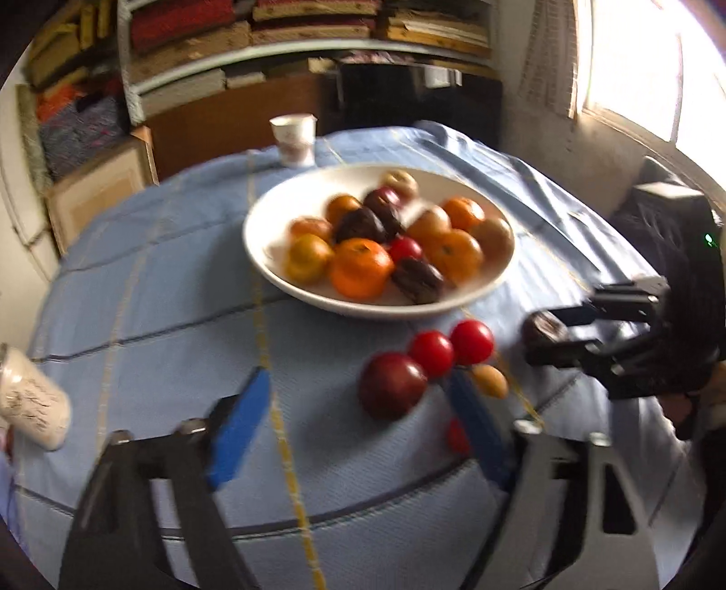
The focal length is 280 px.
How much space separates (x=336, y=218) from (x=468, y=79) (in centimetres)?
144.1

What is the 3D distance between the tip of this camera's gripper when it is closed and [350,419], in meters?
0.045

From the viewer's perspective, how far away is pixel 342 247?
0.193 meters

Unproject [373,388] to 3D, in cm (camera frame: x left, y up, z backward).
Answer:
(-0.7, -4.6, -13.9)

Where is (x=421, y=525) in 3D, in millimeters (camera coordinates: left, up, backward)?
(-33, -120, -110)

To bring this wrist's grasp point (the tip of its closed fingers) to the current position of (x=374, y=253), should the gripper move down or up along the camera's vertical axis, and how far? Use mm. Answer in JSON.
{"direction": "up", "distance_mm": 66}

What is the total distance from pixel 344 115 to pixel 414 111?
347 mm

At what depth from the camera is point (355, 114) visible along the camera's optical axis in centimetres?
103.0

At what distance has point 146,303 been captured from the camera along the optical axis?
0.218 m

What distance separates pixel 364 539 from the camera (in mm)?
106

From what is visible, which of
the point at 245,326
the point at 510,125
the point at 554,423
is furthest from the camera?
the point at 510,125

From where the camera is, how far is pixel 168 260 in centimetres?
26.3

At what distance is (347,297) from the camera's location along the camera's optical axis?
196mm

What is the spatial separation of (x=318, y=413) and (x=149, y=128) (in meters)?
1.334

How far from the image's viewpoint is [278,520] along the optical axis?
11.2cm

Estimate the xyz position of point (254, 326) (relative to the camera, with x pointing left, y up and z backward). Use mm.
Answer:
(80, -21, -203)

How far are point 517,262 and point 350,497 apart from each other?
10.23 inches

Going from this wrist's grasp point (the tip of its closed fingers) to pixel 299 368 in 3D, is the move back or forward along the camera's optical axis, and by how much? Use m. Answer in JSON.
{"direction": "forward", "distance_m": 0.049}

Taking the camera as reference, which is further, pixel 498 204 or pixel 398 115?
pixel 398 115

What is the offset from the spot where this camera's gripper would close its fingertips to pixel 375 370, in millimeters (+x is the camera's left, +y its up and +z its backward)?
(-9, -3, -14)

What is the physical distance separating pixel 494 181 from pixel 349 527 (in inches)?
17.68

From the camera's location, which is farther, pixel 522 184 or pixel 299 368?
pixel 522 184

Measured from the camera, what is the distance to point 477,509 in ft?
0.367

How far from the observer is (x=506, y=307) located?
0.703ft

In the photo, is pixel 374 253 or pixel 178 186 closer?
pixel 374 253

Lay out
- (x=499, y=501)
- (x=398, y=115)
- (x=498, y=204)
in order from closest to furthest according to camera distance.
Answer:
(x=499, y=501), (x=498, y=204), (x=398, y=115)

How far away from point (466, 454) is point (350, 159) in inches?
18.19
